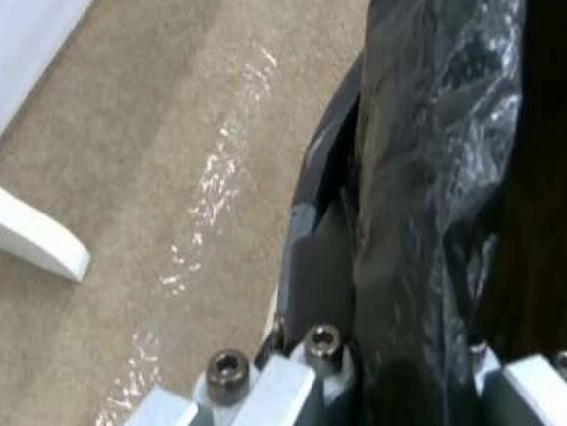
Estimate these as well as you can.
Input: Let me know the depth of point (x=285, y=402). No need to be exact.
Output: Approximately 8 centimetres
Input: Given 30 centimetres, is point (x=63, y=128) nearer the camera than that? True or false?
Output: False
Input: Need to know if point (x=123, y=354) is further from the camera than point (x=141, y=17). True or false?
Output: False
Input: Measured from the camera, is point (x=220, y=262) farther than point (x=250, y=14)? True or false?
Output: False
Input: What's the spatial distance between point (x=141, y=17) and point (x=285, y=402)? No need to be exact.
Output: Approximately 65 centimetres
